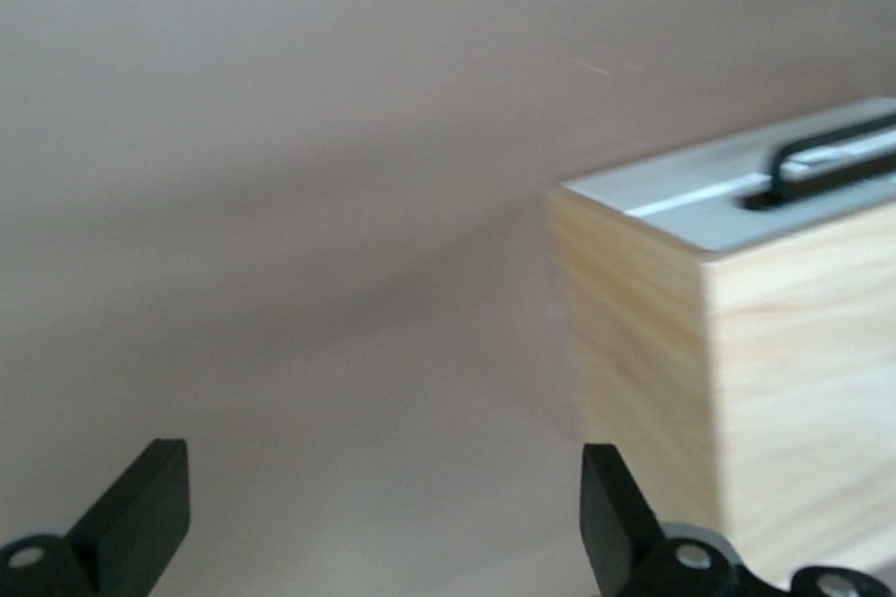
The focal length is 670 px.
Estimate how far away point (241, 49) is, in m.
0.45
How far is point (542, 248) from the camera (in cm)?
55.2
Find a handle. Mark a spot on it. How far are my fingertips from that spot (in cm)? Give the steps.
Where the fingertips would meet: pixel (388, 456), depth ≈ 16.4 cm
Handle: pixel (781, 191), depth ≈ 42.5 cm
Ahead = object depth - fingertip depth = 42.5 - 16.4 = 26.1 cm
Right of the fingertips ≈ 23.6 cm
Down from the fingertips ≈ -7.0 cm
Straight-line distance = sqrt(ahead^2 + right^2 + down^2) = sqrt(26.1^2 + 23.6^2 + (-7.0)^2) = 35.9 cm
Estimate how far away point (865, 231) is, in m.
0.39
